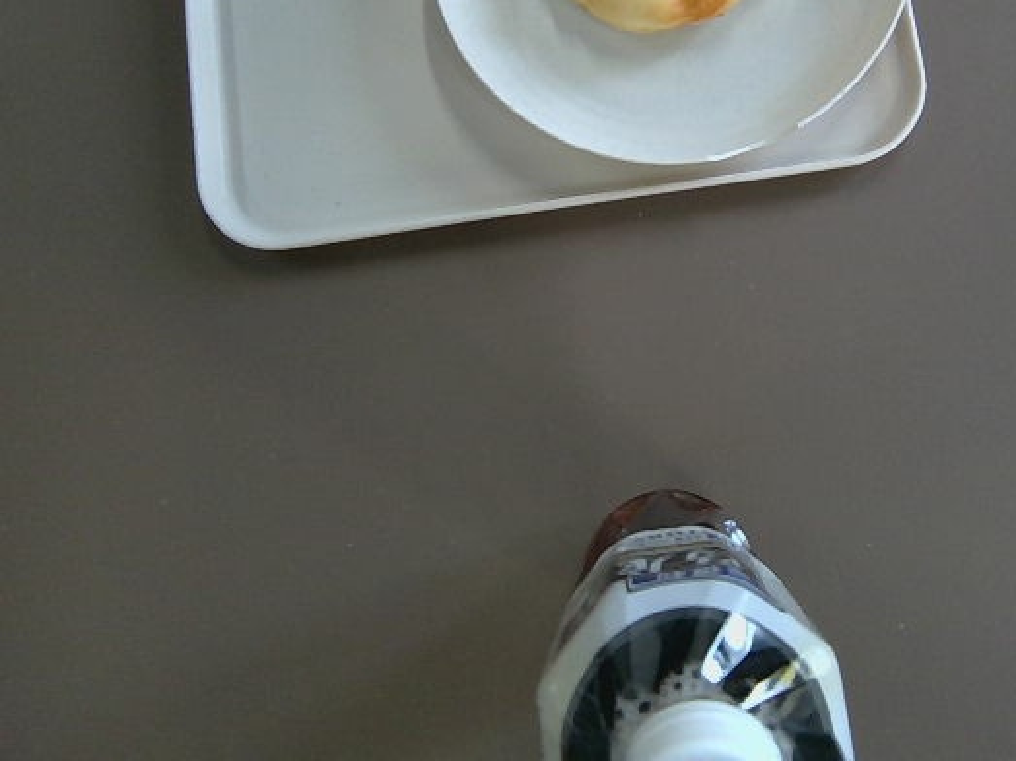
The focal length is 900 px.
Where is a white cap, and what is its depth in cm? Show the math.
Pixel: (696, 730)
Opposite edges: (636, 729), (768, 729)
Size in pixels = 768 − 636 = 132 px
Physical size ≈ 2.7 cm
Depth = focal length × physical size ÷ size in pixels = 900 × 2.7 ÷ 132 = 18.4 cm
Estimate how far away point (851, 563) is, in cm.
35.7
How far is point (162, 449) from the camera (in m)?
0.38
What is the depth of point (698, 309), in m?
0.37
